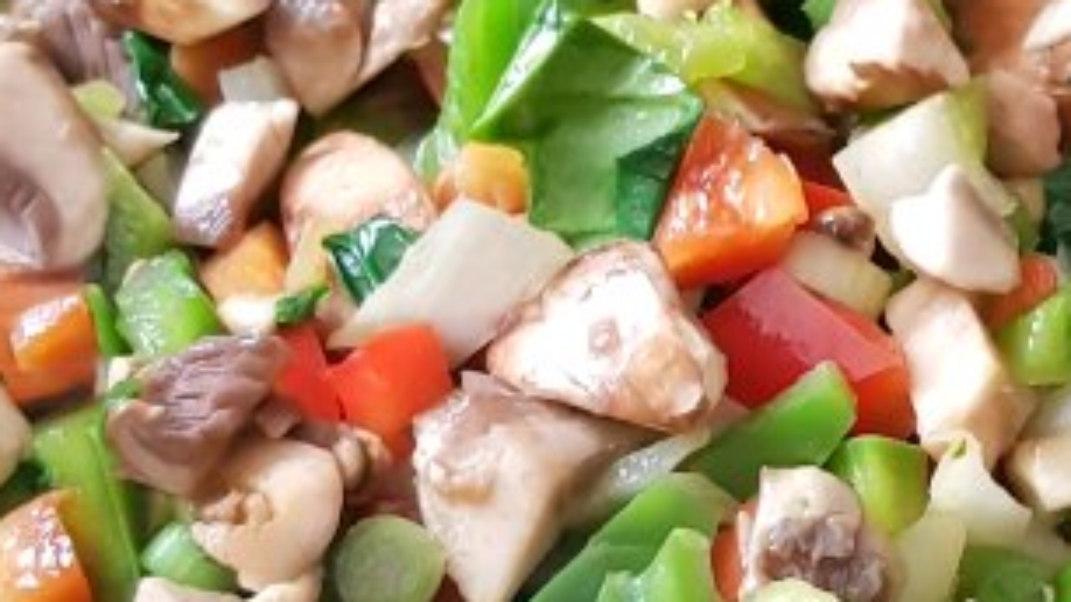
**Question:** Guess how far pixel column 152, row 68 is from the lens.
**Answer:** Approximately 36.2 centimeters

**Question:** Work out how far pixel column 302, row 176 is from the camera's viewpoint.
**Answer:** Approximately 35.4 centimeters

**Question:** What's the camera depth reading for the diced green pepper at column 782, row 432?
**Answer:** Approximately 33.5 centimeters

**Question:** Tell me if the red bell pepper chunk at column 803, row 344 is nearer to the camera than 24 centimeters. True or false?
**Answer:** False

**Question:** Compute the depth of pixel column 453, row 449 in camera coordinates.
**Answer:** Approximately 32.8 centimeters

